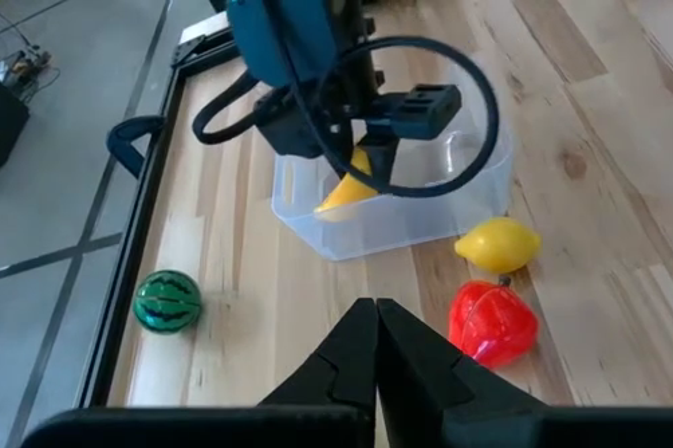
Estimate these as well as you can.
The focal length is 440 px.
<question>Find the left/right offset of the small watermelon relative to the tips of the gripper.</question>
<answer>Left 6.8 inches</answer>
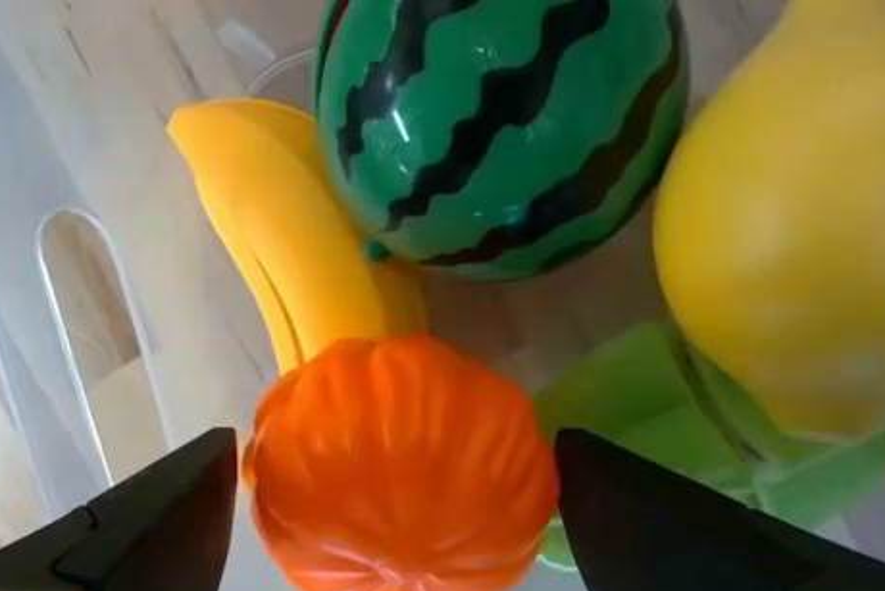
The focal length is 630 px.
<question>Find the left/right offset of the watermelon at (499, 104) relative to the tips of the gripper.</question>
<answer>Right 0.4 inches</answer>
